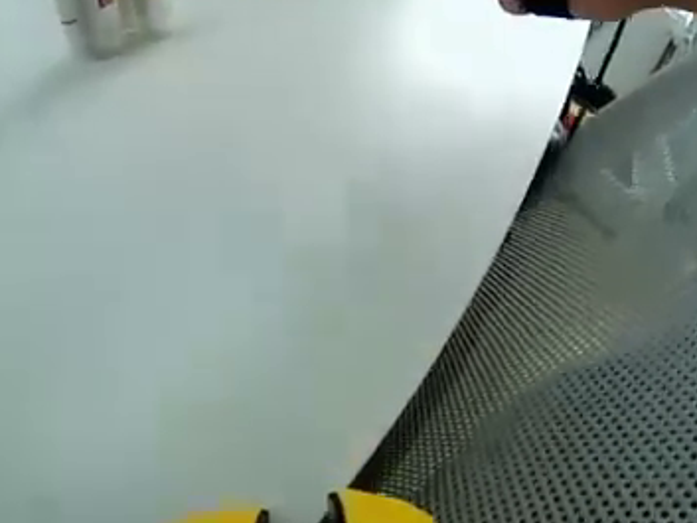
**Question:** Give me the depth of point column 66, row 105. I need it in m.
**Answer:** 0.224

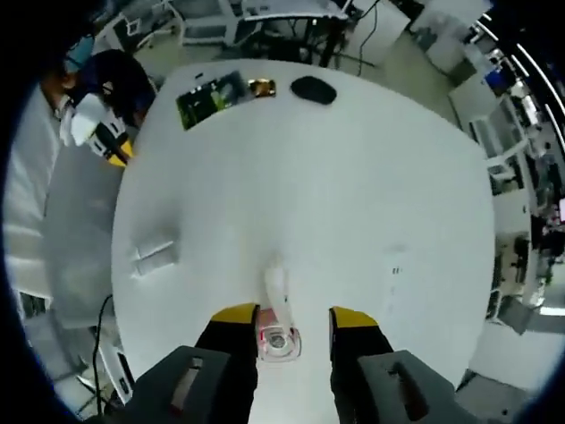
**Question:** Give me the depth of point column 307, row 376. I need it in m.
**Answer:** 0.263

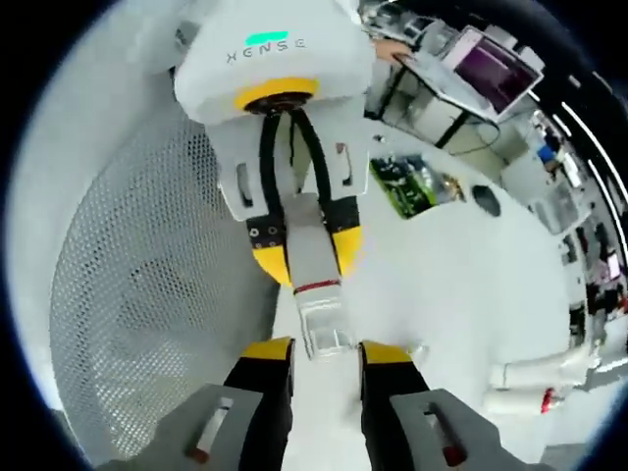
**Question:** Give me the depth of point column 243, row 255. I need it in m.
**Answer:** 0.211

